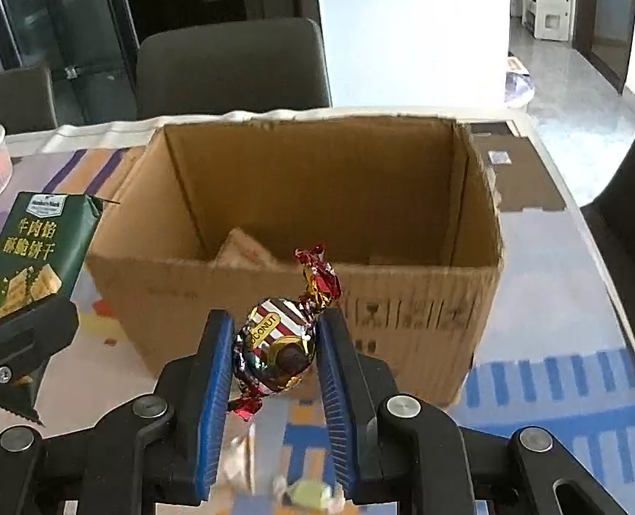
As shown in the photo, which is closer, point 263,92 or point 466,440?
point 466,440

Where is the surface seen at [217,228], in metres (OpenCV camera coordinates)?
(-0.092, -0.026, 0.404)

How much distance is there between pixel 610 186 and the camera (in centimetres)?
70.5

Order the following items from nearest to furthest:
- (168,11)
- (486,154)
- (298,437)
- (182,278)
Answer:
(182,278) < (298,437) < (486,154) < (168,11)

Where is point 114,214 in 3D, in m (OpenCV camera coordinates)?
(-0.131, -0.026, 0.268)

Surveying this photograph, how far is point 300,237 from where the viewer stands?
15.69 inches

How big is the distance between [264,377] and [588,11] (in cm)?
373.9

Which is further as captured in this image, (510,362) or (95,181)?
(95,181)

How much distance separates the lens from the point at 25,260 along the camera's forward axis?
133 millimetres

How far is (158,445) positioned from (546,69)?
10.436 ft

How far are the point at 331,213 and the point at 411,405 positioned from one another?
0.301 metres

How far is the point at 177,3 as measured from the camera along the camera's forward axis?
2.996 metres

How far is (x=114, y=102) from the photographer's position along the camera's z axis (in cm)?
172.7

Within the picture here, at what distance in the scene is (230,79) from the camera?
75.0cm

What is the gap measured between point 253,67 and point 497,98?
0.986 metres

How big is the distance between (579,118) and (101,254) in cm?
249.3

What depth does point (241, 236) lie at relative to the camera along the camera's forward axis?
15.39 inches

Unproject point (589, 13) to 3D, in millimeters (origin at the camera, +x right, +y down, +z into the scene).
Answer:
(2151, -1763, 2577)

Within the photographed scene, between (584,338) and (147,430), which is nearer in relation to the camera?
(147,430)

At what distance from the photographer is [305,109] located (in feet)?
2.470

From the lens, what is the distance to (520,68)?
6.203 feet

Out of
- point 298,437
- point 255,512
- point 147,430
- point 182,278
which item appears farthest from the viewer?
point 298,437

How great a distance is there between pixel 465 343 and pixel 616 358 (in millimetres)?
186
